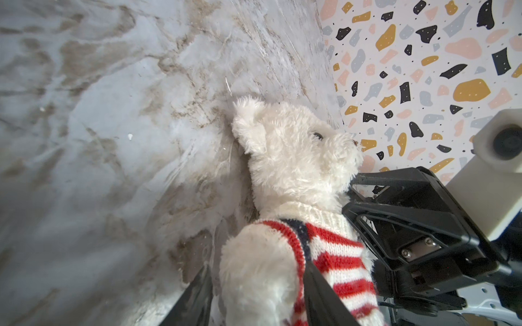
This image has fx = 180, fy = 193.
the teddy bear at (305, 160) left-right relation to gripper: right
the striped sweater at (318, 232) left-right relation to gripper: right
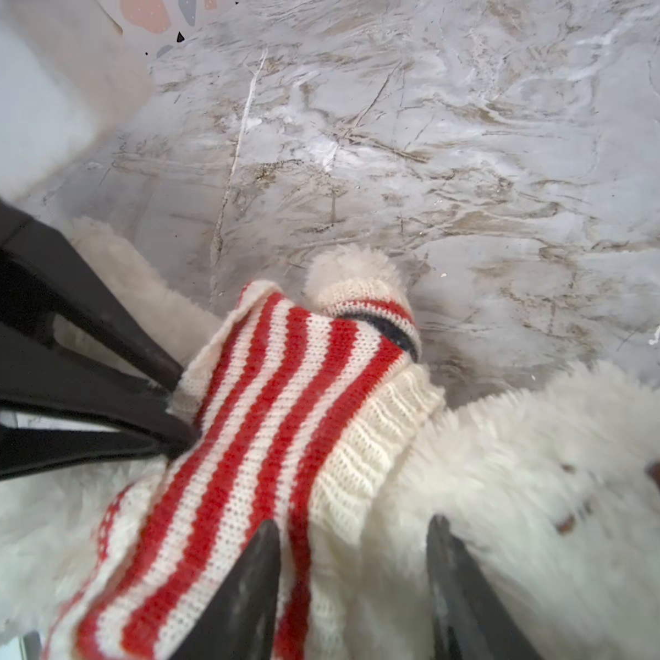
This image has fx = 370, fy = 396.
the striped sweater at (313, 390) left-right relation to gripper: left
the teddy bear at (71, 553) left-right relation to gripper: left
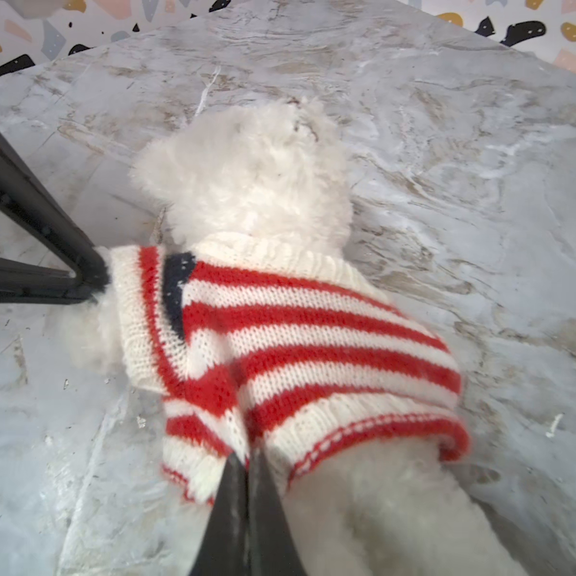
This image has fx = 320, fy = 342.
the red-and-white striped sweater at (281, 354) left-right relation to gripper: right
